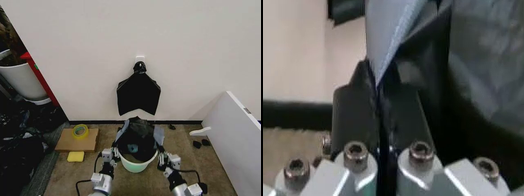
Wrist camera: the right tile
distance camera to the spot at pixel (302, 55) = 48.6 cm.
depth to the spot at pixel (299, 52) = 48.2 cm.
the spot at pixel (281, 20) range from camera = 44.7 cm.
